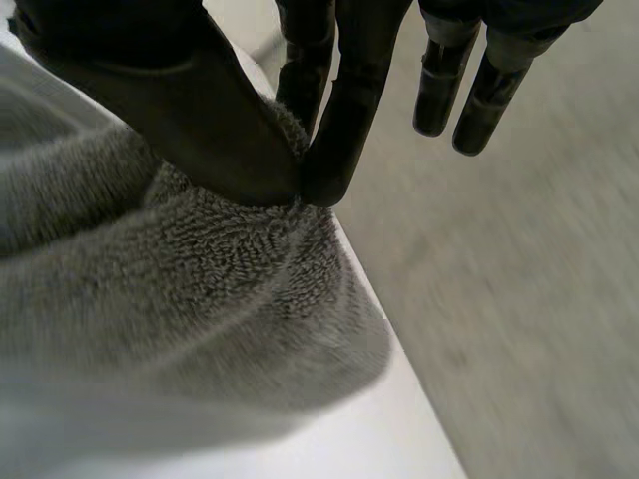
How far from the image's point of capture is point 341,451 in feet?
1.173

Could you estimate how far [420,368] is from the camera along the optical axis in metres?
0.625

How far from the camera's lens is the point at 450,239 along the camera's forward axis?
2.087ft

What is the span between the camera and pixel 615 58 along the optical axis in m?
0.559

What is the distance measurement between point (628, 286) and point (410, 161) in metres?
0.363

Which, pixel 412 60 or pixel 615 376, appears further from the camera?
pixel 412 60

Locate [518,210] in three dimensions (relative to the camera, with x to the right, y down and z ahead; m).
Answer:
(0.306, -0.040, 0.591)

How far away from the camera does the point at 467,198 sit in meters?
0.633

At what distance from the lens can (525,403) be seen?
0.546 m

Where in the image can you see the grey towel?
[180, 288]

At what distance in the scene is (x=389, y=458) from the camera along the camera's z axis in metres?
0.418

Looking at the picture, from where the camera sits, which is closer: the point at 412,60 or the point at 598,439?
the point at 598,439

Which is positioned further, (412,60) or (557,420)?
(412,60)

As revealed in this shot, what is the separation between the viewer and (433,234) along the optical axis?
651mm

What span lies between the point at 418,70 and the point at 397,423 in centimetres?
59.0

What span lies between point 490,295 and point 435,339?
0.109 m

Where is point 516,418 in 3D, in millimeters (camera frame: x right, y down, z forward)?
(282, 257, 548)
